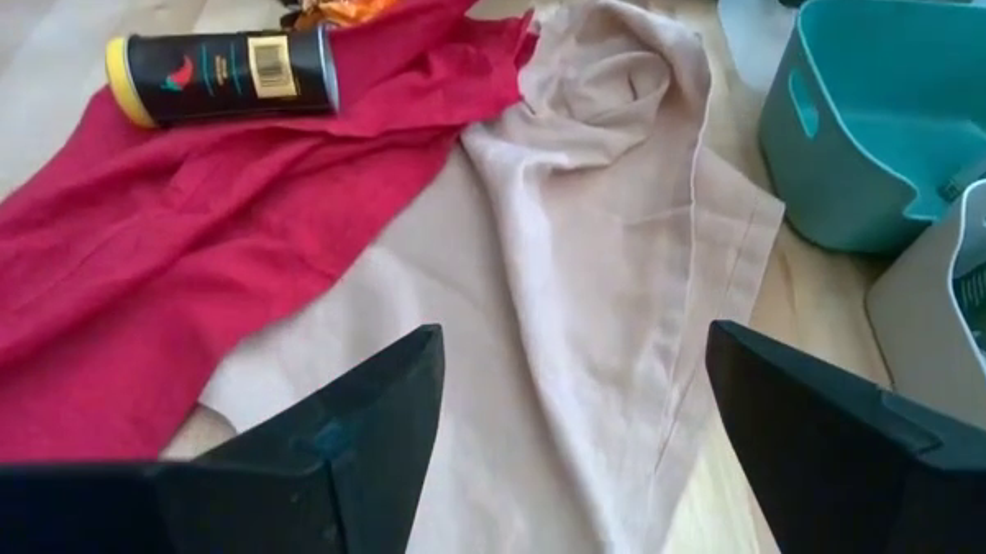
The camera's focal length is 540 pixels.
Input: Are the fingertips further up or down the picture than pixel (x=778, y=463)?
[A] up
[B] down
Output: A
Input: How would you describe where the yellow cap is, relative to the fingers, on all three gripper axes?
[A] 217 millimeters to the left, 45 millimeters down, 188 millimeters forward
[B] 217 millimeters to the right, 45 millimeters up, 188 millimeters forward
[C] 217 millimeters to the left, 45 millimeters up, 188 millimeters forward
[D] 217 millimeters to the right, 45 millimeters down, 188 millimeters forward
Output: C
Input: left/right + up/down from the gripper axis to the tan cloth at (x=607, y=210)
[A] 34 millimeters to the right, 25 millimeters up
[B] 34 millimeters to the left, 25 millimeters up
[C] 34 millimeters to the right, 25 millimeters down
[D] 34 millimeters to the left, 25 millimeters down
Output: C
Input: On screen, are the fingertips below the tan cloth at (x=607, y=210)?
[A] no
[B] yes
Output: B
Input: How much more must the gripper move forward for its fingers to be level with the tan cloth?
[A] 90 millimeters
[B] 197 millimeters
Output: B
